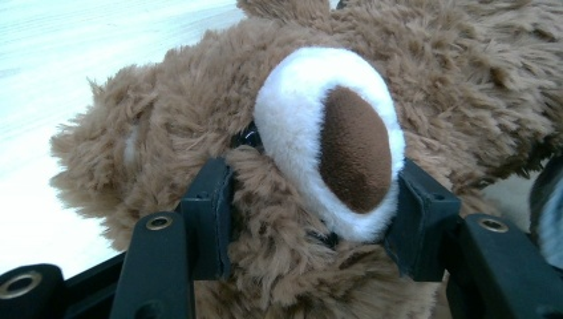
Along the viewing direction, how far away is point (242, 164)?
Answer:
about 9.6 centimetres
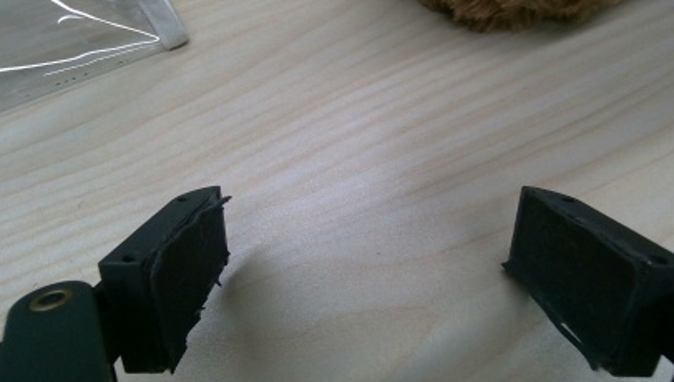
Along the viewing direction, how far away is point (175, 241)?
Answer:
about 6.7 centimetres
